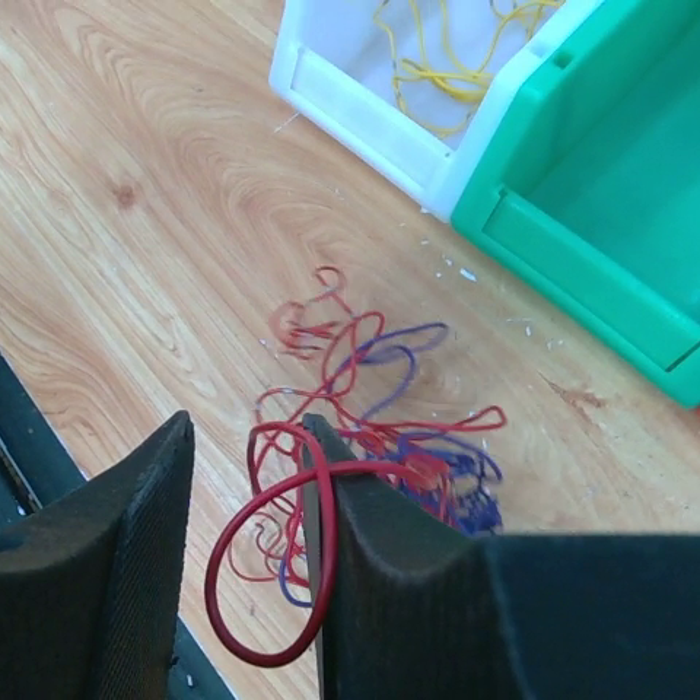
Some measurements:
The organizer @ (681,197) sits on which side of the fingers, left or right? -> right
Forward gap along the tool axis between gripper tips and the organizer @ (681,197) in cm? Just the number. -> 14.8
